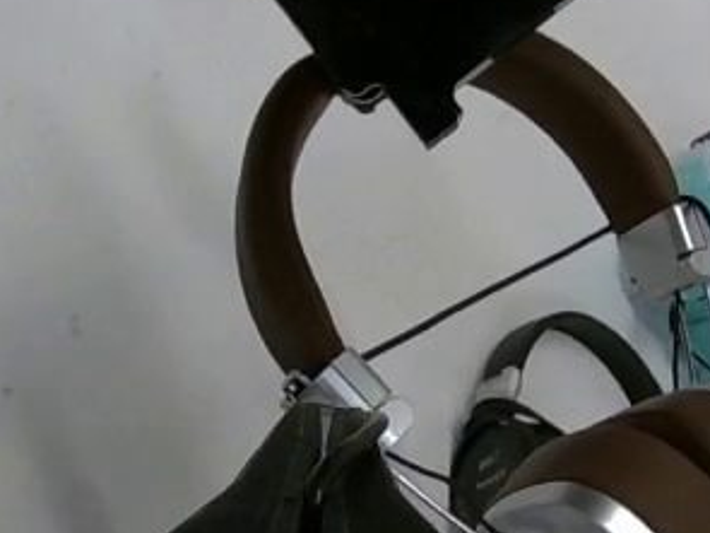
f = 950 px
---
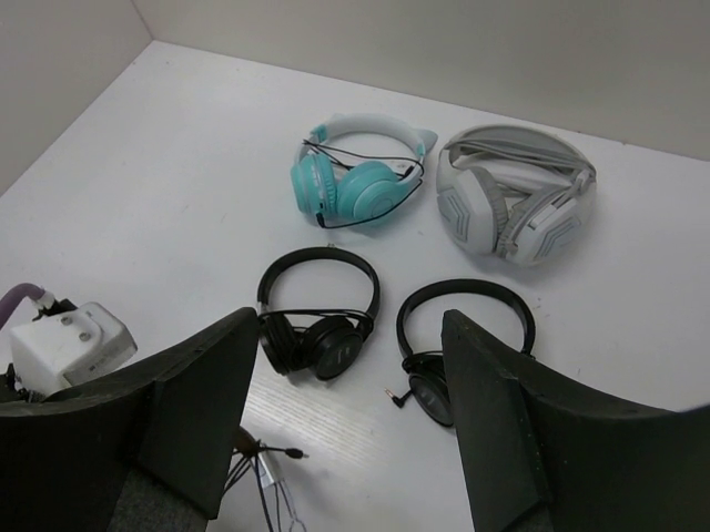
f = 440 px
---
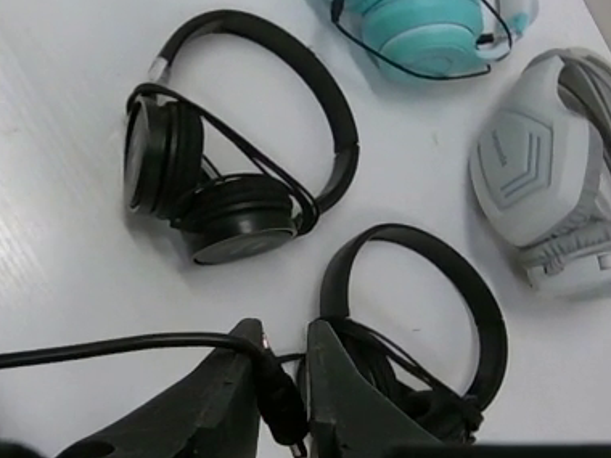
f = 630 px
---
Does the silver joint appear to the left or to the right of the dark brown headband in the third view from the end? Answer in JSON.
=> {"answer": "right"}
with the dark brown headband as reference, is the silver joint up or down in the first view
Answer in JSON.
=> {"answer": "down"}
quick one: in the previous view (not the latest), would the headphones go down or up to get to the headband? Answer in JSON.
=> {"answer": "down"}
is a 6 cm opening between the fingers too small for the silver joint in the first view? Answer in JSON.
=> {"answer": false}
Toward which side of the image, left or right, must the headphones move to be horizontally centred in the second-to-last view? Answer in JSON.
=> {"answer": "left"}
